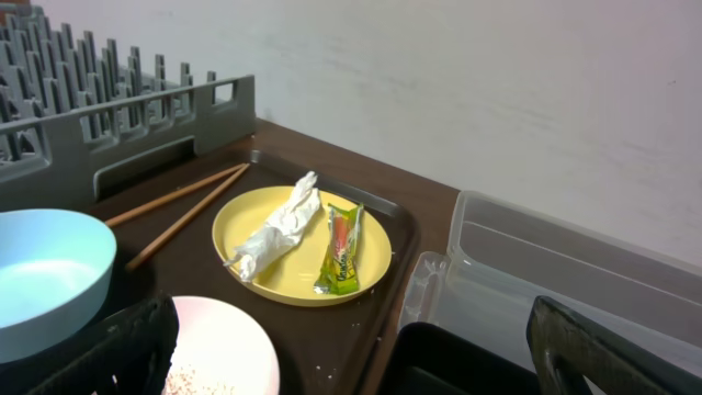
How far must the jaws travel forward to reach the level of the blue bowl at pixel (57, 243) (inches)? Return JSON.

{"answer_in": 6.5}

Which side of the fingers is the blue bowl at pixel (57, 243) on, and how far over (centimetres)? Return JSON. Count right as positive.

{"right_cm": -23.1}

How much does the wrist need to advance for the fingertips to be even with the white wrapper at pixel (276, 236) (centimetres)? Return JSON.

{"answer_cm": 23.2}

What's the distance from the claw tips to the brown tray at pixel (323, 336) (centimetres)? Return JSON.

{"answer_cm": 21.3}

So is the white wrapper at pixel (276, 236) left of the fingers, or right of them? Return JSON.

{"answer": "left"}

